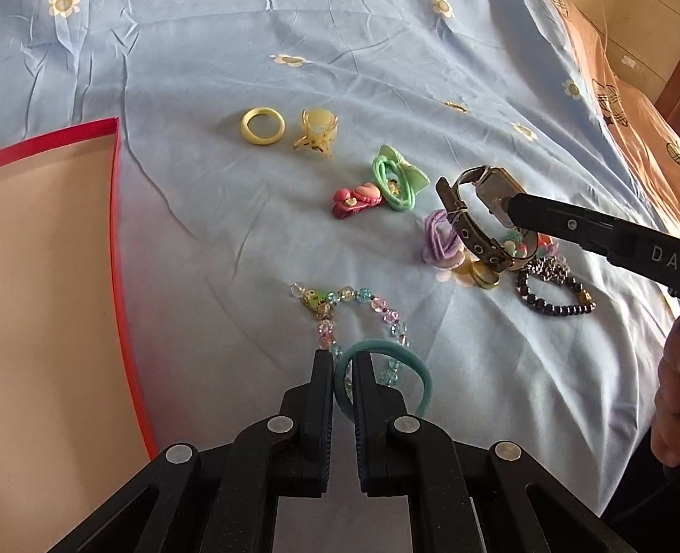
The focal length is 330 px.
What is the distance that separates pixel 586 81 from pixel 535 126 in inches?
10.89

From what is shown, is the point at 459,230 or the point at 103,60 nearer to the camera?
the point at 459,230

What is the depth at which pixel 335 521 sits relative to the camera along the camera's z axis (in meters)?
0.11

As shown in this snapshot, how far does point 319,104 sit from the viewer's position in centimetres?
26.4

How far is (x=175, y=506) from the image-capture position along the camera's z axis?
0.152ft

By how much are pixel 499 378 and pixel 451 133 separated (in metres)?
0.25

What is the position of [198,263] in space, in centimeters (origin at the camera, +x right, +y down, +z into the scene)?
(-7.8, -0.7, 17.1)

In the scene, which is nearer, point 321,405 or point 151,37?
point 321,405

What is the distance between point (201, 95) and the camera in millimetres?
251

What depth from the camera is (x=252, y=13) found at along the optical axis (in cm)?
33.2

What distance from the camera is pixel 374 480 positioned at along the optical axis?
0.201 feet

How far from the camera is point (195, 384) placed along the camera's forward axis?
0.13 metres

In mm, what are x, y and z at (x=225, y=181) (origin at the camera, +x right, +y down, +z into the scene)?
(-80, -66, 215)

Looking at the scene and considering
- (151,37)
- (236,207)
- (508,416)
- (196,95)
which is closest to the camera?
(508,416)

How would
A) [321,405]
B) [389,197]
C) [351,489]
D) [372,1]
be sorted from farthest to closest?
[372,1] → [389,197] → [351,489] → [321,405]

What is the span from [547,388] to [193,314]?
197 mm

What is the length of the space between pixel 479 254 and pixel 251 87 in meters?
0.26

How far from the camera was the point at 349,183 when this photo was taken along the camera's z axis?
23.5 centimetres

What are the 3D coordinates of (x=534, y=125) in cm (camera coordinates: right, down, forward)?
(35.4, -27.5, 47.9)

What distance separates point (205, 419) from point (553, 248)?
0.26m

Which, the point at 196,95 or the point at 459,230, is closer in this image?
the point at 459,230

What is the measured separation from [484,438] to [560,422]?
5.4 cm

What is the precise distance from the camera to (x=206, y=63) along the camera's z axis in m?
0.29
